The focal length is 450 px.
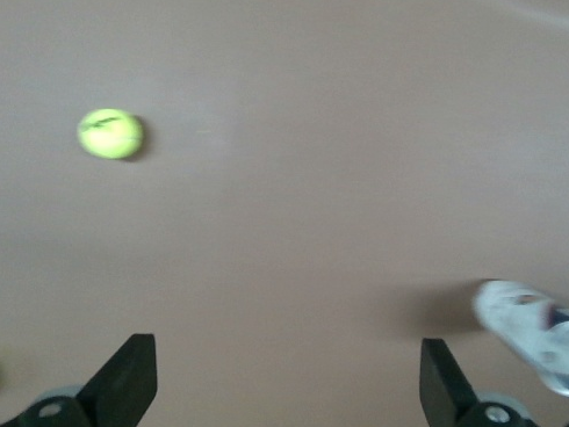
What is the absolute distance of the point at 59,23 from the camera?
0.67 m

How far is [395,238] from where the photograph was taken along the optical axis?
640 mm

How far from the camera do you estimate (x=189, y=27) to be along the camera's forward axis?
0.65m

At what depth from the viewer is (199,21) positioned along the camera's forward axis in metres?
0.65

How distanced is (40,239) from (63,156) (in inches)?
5.09

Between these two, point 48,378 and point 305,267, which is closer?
point 305,267

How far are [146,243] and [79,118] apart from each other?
207mm

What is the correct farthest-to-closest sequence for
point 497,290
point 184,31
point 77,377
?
point 77,377, point 184,31, point 497,290

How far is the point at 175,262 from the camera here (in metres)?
0.68

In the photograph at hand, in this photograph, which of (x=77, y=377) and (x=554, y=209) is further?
(x=77, y=377)

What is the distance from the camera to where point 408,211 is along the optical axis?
0.64m

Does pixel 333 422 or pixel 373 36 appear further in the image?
pixel 333 422

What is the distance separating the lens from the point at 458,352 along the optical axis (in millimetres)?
643

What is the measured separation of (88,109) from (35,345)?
0.36m

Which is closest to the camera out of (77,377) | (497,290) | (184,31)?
(497,290)

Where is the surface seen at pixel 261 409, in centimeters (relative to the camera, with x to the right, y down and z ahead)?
(-3.2, 28.8, 67.9)

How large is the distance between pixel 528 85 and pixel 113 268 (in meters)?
0.66

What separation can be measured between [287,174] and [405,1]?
0.30 metres

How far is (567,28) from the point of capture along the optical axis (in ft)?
1.95

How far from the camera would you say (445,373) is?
4.92 inches

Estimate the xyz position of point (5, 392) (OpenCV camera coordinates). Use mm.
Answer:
(-419, 269, 718)

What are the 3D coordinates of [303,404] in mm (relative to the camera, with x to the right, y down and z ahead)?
(29, 280, 672)

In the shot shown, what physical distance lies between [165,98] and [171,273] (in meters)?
0.26
